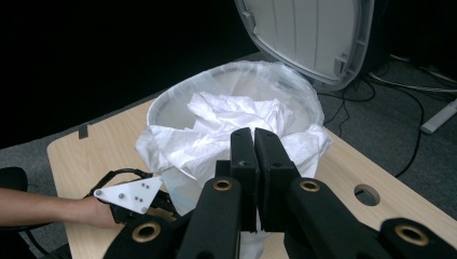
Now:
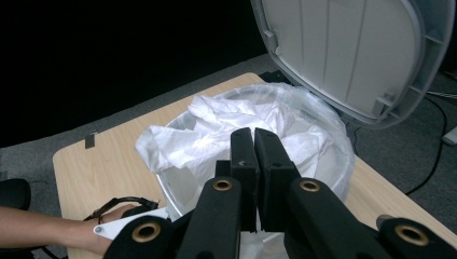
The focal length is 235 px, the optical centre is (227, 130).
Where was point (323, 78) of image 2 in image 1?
[295, 50]
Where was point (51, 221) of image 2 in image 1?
[50, 199]
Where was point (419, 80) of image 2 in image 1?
[362, 33]
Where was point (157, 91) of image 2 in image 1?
[147, 91]
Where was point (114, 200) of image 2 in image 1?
[111, 173]
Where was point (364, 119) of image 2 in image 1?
[330, 81]
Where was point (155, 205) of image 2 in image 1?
[150, 175]
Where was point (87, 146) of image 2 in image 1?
[81, 136]
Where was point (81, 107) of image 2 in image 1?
[71, 108]
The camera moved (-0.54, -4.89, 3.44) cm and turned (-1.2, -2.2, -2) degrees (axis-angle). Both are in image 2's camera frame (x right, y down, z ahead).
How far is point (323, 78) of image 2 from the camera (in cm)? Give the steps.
Same point in image 1: (295, 50)
Lens distortion: small
Without the rotation = (295, 50) rotated by (1.2, 2.2, 2) degrees = (308, 46)
Shift in y = 46 - 78 = -32 px
Pixels from centre = 46 - 130 = -84 px
Depth = (focal length * move down - pixels from centre * move ahead) / shift = (235 * (-4.89) - (-84) * 3.44) / (-32) = (-1149.15 - (-288.96)) / (-32) = -860.19 / (-32) = 26.9 cm
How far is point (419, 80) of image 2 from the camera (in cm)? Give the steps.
Same point in image 1: (362, 33)
Lens distortion: small
Without the rotation = (362, 33) rotated by (1.2, 2.2, 2) degrees = (379, 30)
Shift in y = 30 - 80 = -50 px
Pixels from centre = 30 - 130 = -100 px
Depth = (focal length * move down - pixels from centre * move ahead) / shift = (235 * (-4.89) - (-100) * 3.44) / (-50) = (-1149.15 - (-344)) / (-50) = -805.15 / (-50) = 16.1 cm
